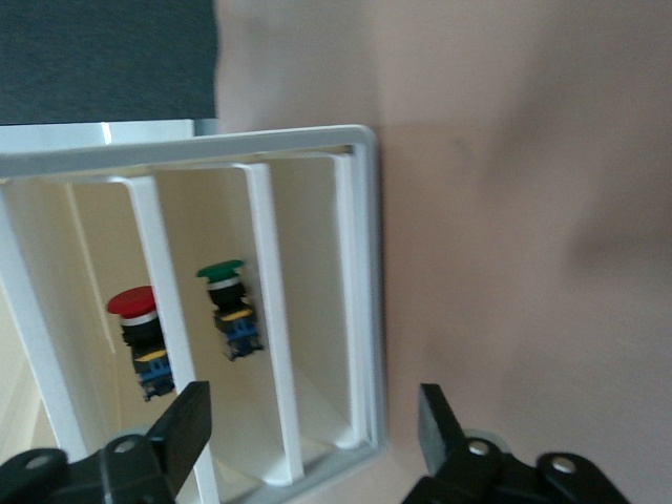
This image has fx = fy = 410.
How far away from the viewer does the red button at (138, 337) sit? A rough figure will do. about 30 centimetres
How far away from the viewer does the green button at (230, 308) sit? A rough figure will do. about 34 centimetres
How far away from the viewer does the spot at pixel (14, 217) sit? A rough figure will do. about 20 centimetres
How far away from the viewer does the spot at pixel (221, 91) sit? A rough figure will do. about 61 centimetres
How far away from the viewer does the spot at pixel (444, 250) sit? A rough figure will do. about 25 centimetres
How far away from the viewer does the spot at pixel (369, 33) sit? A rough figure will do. about 27 centimetres
